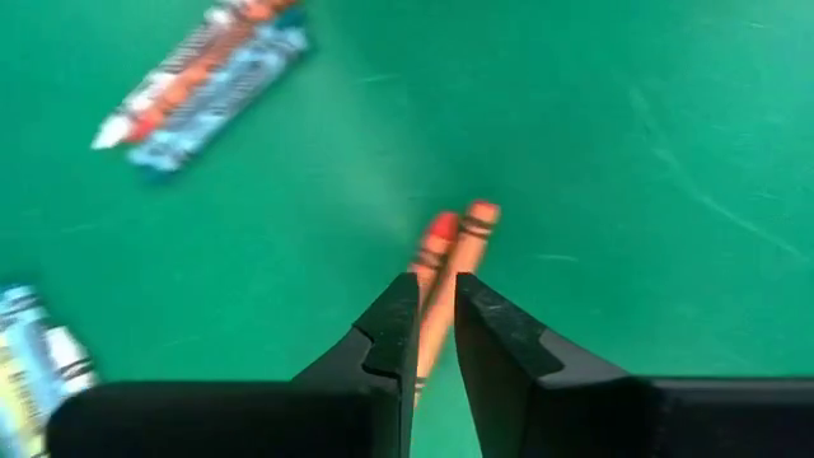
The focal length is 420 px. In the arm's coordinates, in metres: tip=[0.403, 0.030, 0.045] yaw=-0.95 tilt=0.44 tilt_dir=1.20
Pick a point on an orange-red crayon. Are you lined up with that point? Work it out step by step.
Orange-red crayon: pixel (481, 216)
Going straight down, the gripper lands at: (463, 277)
Offset right in the picture ≈ 0.006 m
Offset up in the picture ≈ 0.023 m
Picture right, in the arm's axes = (cos(yaw), sin(yaw)) = (cos(-0.95), sin(-0.95)) = (0.582, -0.813)
Picture up, in the arm's axes = (-sin(yaw), cos(yaw)) = (0.813, 0.582)
Move = offset right * picture right + offset up * picture up = 0.006 * (0.582, -0.813) + 0.023 * (0.813, 0.582) = (0.022, 0.009) m
Target = tip + move = (0.403, 0.030) + (0.022, 0.009) = (0.425, 0.039) m
Distance to move = sqrt(0.022^2 + 0.009^2) = 0.024 m
Lined up (within 0.02 m)? 0.024 >= 0.02, so no
